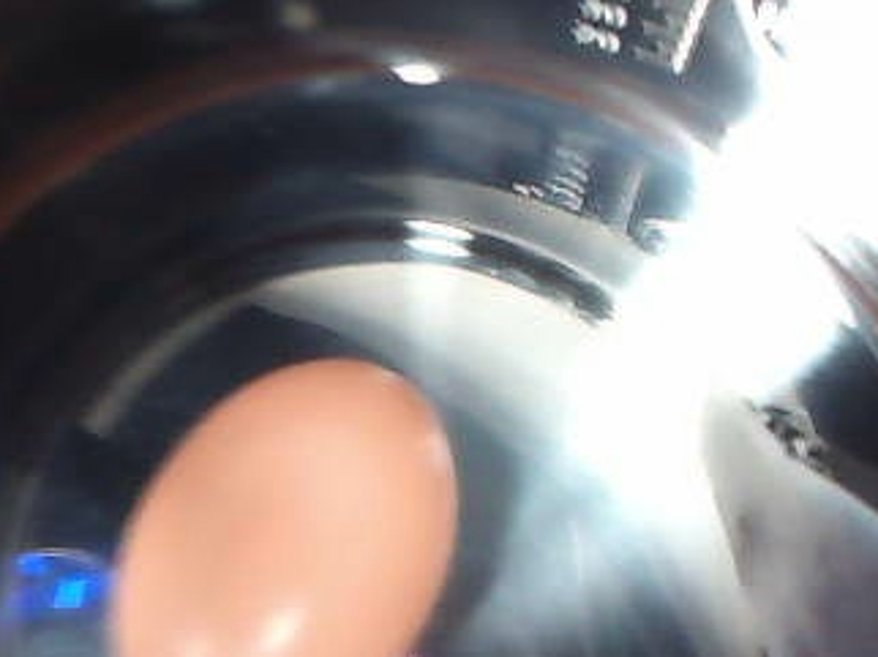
How should I move — left/right, up/down — so the gripper aims at the egg at (287, 557)?
(A) left: 1 mm and up: 29 mm (B) left: 1 mm and down: 29 mm
(B)
Would moving the gripper 30 mm in its pointing direction leave it still before the egg at (287, 557)?
(A) No (B) Yes
(A)
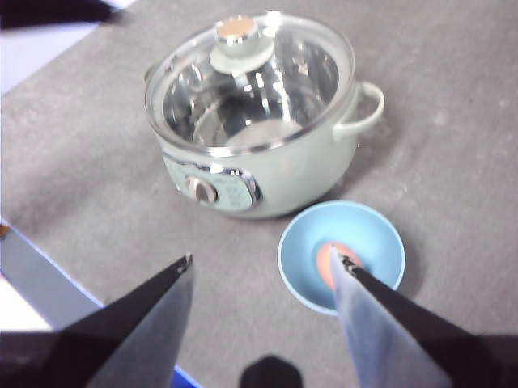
Would moving the gripper 99 mm in its pointing direction leave it still before the steamer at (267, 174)?
(A) No (B) Yes
(B)
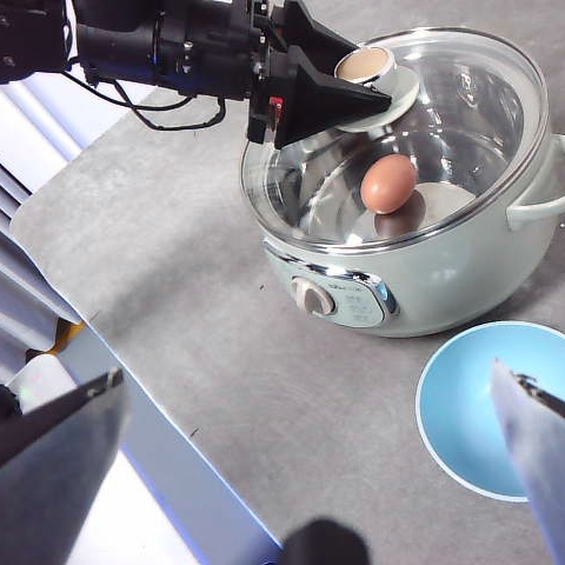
Would moving the gripper 650 mm in its pointing direction leave it still before the egg at (389, 183)?
(A) Yes (B) No
(B)
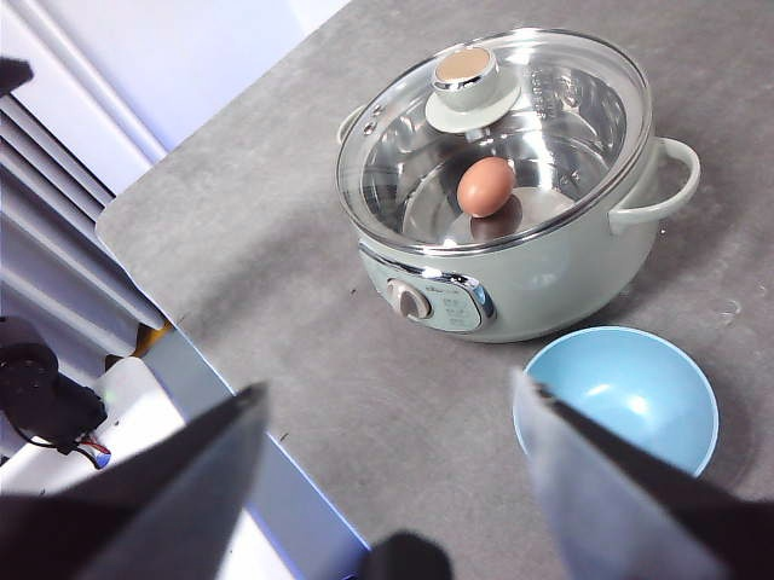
Would moving the gripper 200 mm in its pointing direction leave it still before the lid at (466, 79)?
(A) No (B) Yes
(B)
